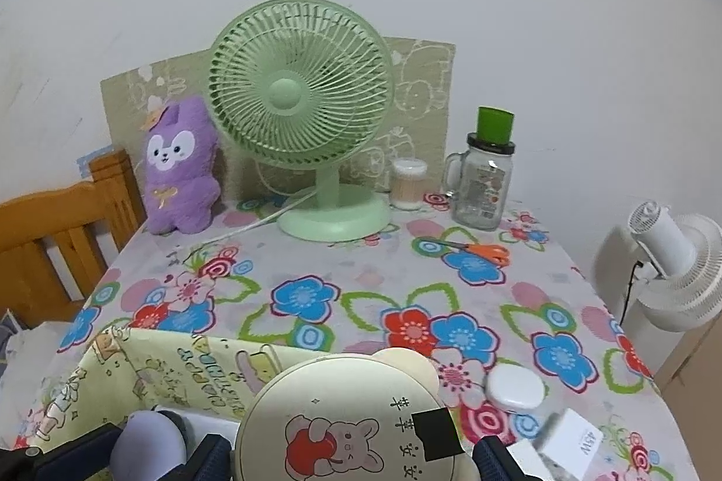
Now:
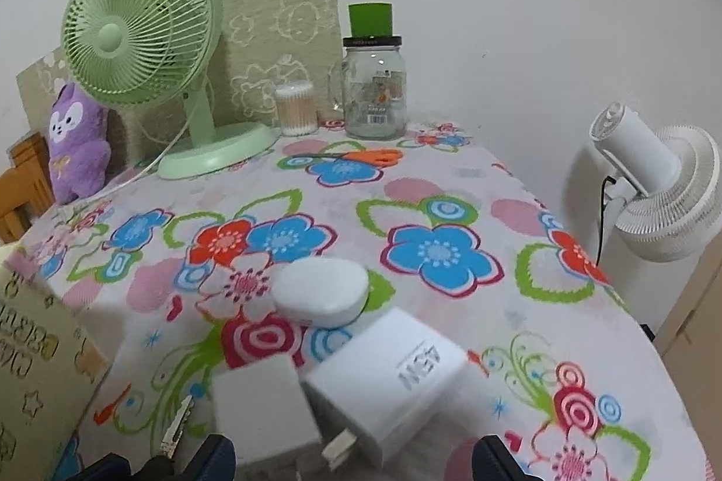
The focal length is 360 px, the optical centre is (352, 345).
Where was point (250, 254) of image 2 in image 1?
[444, 348]
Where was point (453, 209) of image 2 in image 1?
[561, 318]
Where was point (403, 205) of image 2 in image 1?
[530, 312]
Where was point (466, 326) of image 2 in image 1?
[588, 413]
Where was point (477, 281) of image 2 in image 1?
[586, 381]
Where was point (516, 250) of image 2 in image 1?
[602, 354]
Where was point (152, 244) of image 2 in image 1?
[336, 320]
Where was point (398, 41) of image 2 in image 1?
[512, 150]
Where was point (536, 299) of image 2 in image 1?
[616, 392]
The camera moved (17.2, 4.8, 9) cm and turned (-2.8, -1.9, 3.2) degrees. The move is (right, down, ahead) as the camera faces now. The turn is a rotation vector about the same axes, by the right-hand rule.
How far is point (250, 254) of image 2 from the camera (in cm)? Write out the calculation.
Match in image 1: (444, 348)
Lens distortion: small
Corrected for the turn = (444, 348) rotated by (2.8, 1.9, -3.2) degrees = (456, 325)
Shift in x = 456 − 250 = 206 px
Pixels from centre = 456 − 352 = 104 px
Depth = (focal length × move right − pixels from centre × move ahead) ÷ shift = (360 × 17.2 − 104 × 9) ÷ 206 = (6192 − 936) ÷ 206 = 5256 ÷ 206 = 25.5 cm
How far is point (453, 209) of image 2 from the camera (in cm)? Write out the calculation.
Match in image 1: (561, 318)
Lens distortion: too large to triangulate
Estimated depth ≈ 27.3 cm
